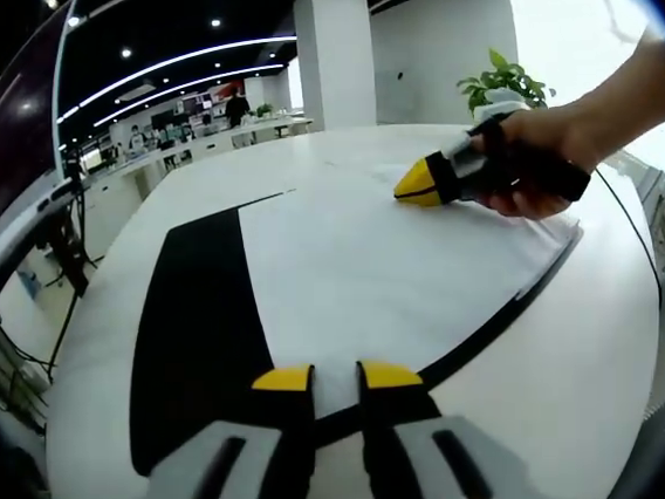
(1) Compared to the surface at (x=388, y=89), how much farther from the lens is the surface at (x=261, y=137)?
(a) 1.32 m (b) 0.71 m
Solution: (a)
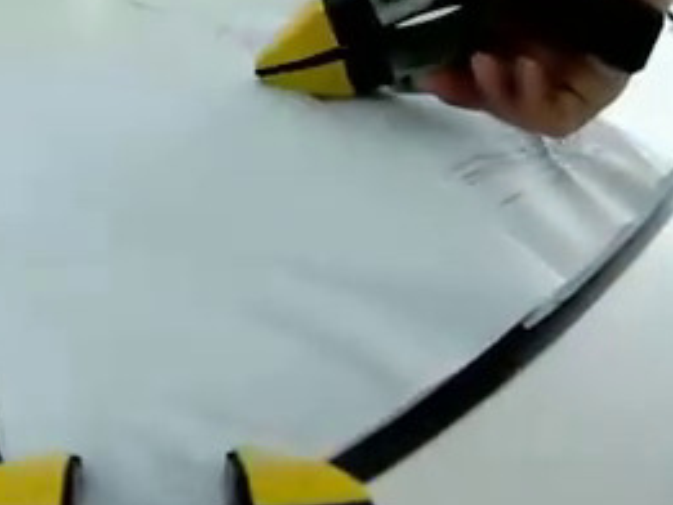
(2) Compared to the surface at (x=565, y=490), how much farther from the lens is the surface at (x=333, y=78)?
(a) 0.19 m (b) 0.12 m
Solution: (b)
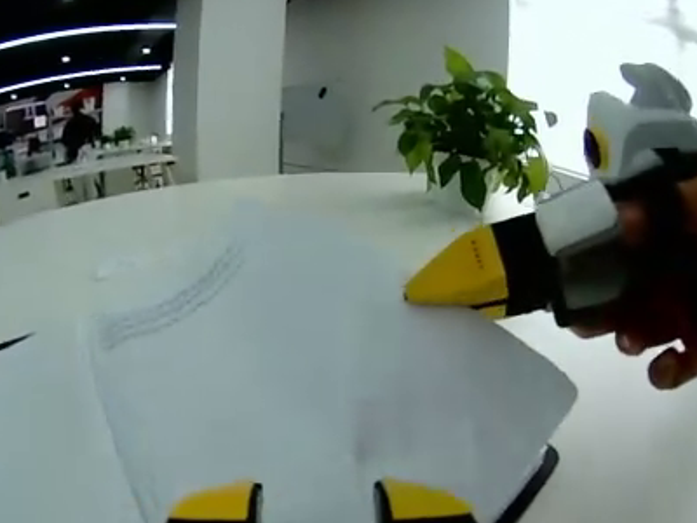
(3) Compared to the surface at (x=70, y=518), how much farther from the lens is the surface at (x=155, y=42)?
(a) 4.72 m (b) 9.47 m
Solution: (a)
